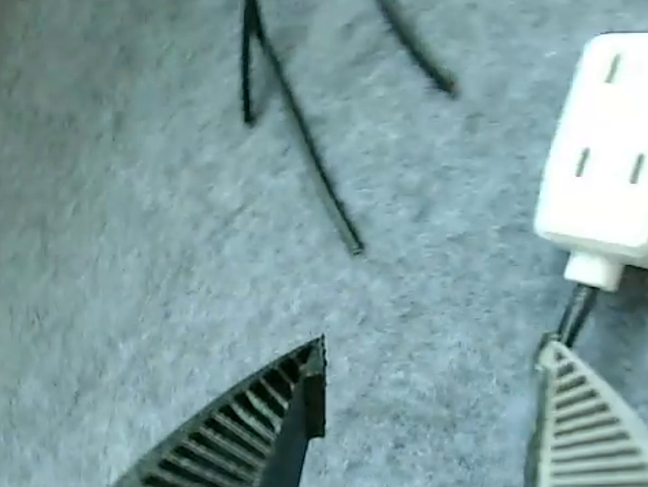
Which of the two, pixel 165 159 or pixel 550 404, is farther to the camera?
pixel 165 159

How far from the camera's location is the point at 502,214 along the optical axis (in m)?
0.173

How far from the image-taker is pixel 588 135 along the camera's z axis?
5.57 inches

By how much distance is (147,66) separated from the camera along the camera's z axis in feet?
0.929

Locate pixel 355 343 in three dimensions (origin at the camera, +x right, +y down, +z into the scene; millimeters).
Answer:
(10, 32, 196)

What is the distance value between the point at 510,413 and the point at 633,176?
0.069m

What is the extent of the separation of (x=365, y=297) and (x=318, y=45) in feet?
0.308

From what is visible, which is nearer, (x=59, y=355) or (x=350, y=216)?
(x=350, y=216)

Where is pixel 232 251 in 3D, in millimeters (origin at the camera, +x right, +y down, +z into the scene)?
(-35, 3, 235)

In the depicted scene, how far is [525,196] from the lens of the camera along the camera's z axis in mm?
170

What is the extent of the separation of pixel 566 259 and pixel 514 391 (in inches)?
1.49

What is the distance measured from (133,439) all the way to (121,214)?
0.314 ft

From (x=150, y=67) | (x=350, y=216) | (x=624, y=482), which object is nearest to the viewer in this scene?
(x=624, y=482)

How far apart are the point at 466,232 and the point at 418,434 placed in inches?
2.39

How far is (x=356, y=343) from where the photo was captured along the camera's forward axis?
19.6 centimetres

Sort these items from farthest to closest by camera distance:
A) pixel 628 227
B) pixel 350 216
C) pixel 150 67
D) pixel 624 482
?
pixel 150 67
pixel 350 216
pixel 628 227
pixel 624 482

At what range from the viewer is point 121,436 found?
0.254m

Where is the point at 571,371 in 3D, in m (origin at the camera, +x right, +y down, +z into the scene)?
(0.045, 0.023, 0.110)

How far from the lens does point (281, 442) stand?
10.6 centimetres

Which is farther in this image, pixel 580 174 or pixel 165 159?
pixel 165 159

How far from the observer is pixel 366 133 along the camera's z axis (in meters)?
0.207

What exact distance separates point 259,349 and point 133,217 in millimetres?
92

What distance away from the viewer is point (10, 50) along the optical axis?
359 millimetres
